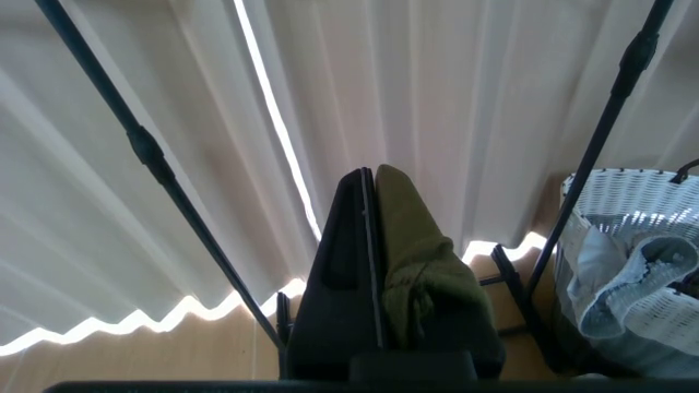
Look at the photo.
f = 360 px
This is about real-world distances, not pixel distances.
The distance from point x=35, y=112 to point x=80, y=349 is 0.940 metres.
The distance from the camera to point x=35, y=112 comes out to 0.597 metres.
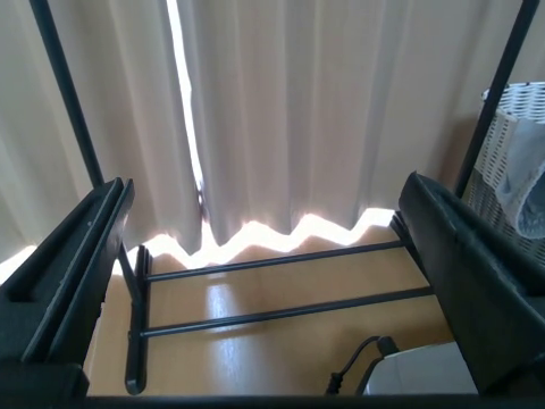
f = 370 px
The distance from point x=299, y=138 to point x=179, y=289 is 0.478 metres.
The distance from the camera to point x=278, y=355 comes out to 0.801 metres.
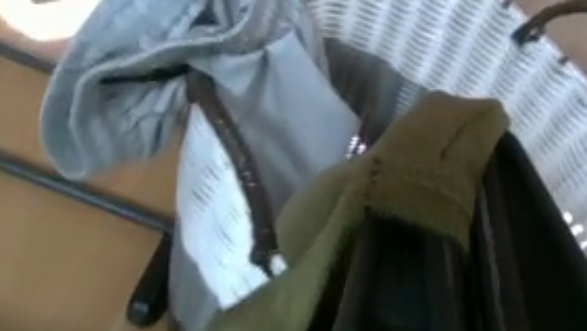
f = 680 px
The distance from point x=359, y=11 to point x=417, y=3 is 0.074 metres.
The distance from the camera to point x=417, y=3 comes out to 0.630 metres.
